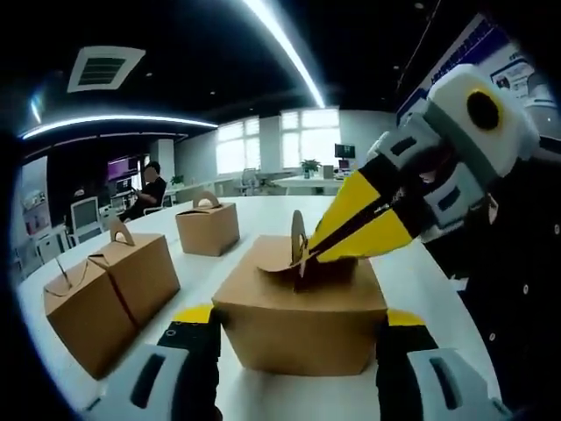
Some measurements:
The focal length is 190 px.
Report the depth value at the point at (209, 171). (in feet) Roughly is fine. Around 17 ft
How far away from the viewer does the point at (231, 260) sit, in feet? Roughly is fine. Around 1 ft
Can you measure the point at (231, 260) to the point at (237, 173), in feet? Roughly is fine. Around 17 ft
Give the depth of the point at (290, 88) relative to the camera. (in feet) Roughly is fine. Around 10 ft
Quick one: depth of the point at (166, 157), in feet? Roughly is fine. Around 15 ft
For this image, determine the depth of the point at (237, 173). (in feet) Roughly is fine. Around 17 ft
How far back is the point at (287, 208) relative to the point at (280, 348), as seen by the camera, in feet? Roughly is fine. Around 2 ft
